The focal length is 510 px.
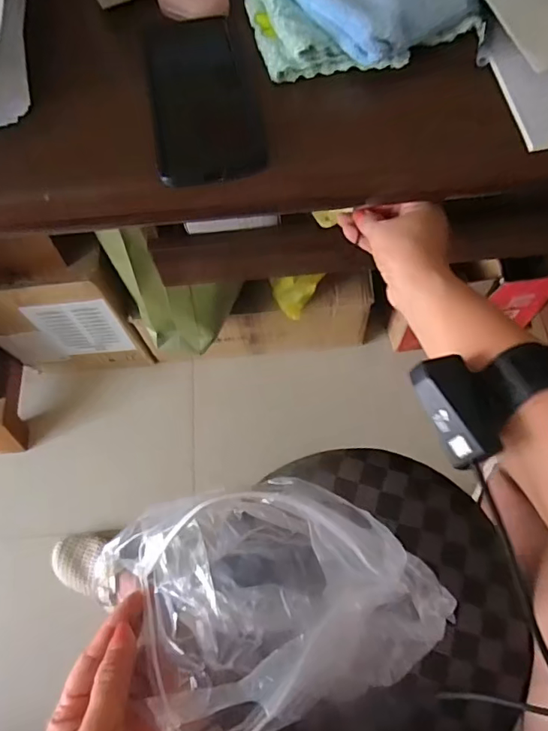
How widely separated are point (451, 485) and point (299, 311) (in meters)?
0.459

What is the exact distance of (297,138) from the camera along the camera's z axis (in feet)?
1.392

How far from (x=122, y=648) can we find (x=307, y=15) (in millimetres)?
477

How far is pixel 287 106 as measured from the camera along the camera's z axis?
420 mm

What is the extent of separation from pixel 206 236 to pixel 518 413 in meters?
0.345

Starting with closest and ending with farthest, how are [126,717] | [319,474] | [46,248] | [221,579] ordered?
1. [126,717]
2. [221,579]
3. [319,474]
4. [46,248]

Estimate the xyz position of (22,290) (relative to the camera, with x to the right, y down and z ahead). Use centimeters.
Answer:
(-42.3, -12.5, 84.9)

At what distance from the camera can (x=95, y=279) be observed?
0.831 meters

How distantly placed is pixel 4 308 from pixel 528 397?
0.835 meters

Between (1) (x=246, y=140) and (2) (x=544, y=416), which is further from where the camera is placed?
(1) (x=246, y=140)

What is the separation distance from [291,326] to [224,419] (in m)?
0.271

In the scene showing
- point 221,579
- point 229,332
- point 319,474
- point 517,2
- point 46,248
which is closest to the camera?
point 517,2

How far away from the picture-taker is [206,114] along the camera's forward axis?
0.405m

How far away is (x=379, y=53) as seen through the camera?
392 mm

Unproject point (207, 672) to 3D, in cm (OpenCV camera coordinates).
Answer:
(-3.8, 17.8, 29.2)

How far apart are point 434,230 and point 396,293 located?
61mm

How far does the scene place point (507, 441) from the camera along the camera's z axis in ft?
1.061

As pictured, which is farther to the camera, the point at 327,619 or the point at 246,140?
the point at 246,140

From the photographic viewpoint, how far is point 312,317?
3.268 ft

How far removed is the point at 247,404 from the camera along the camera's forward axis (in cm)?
115.7

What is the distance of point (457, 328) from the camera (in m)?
0.358

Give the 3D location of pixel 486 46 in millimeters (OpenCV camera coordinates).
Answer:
(171, -256, 406)

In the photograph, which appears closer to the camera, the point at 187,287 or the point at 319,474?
the point at 319,474
